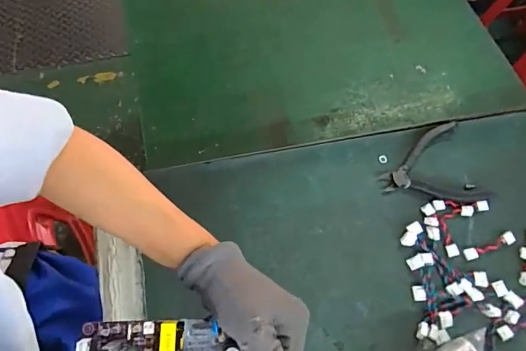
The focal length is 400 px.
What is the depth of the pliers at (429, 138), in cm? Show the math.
Edges: (383, 192), (491, 192)
Real size across the line of sight ≈ 15.6 cm
Size in the image = 491 − 383 = 108 px
Distance = focal length × real size / size in the image = 400 × 15.6 / 108 = 57.8 cm
